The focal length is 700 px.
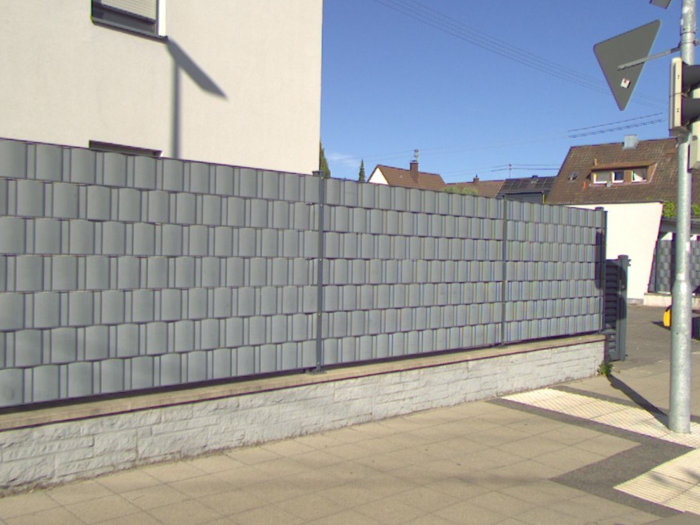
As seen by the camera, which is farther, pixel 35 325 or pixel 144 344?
pixel 144 344

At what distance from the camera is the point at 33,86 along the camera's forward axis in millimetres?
8408

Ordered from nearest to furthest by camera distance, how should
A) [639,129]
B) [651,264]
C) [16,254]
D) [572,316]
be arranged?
[16,254]
[572,316]
[651,264]
[639,129]

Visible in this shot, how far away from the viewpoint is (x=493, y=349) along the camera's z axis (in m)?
6.81

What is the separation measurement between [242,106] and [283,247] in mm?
6470

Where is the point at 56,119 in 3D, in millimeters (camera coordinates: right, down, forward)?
(-3729, -1741, 8646)

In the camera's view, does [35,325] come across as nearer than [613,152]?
Yes

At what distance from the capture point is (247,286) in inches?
189

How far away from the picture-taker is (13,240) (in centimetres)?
369

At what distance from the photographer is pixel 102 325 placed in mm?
4055

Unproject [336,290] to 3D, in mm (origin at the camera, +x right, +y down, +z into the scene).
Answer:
(-113, 212, 5423)

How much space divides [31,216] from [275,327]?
1874 mm

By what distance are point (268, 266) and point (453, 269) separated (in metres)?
2.13

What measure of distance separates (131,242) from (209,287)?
2.07 ft

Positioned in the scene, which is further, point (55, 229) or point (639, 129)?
point (639, 129)

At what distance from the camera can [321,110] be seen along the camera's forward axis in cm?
1227

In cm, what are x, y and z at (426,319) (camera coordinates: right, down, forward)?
(67, 49, 624)

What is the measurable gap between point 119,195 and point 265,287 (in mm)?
1251

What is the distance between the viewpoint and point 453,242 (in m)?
6.45

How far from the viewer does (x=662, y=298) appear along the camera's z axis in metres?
20.0

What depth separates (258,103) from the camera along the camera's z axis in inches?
442

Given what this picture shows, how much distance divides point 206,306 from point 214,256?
331mm

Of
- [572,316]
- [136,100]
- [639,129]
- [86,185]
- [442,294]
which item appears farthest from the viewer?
[639,129]
